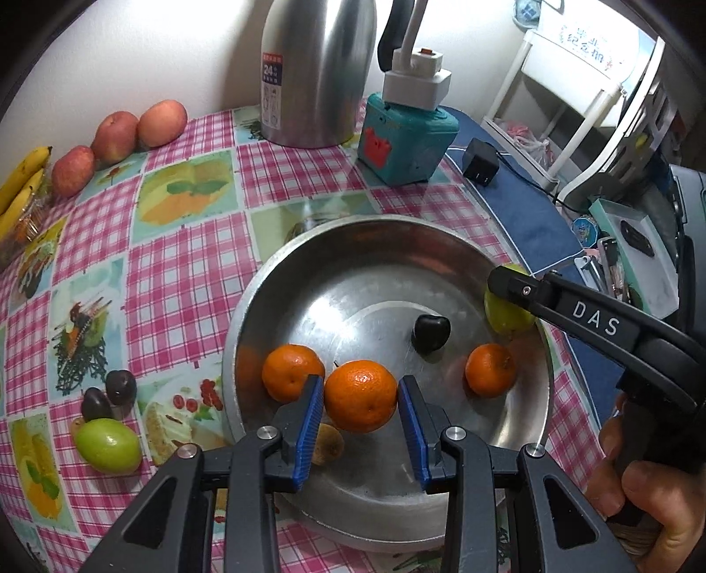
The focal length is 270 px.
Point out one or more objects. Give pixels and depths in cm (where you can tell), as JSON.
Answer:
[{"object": "orange mandarin", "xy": [361, 396], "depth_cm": 11.2}, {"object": "steel bowl", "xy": [283, 282], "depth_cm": 16.9}, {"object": "steel thermos", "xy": [316, 71]}, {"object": "dark plum", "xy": [431, 333], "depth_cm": 17.8}, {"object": "teal box", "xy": [406, 141], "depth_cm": 20.6}, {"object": "small brown fruit", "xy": [328, 443], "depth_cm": 13.7}]

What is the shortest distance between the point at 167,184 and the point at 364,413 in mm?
289

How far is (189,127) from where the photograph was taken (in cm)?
26.5

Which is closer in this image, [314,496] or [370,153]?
[314,496]

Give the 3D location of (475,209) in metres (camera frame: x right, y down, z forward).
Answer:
(0.135, -0.116, 0.275)

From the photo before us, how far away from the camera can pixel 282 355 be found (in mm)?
144

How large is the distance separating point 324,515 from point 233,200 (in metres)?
0.254

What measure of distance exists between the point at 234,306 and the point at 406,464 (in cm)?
16.1

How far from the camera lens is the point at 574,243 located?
1.017ft

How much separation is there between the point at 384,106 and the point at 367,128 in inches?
1.48

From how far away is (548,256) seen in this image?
27.4cm

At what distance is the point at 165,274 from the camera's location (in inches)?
6.97

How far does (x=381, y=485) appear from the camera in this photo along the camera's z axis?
0.148m

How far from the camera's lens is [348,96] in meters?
0.226

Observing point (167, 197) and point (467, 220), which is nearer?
point (167, 197)

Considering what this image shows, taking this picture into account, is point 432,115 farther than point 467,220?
No

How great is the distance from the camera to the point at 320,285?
192 mm

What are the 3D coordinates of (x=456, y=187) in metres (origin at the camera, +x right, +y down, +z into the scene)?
(0.118, -0.148, 0.286)
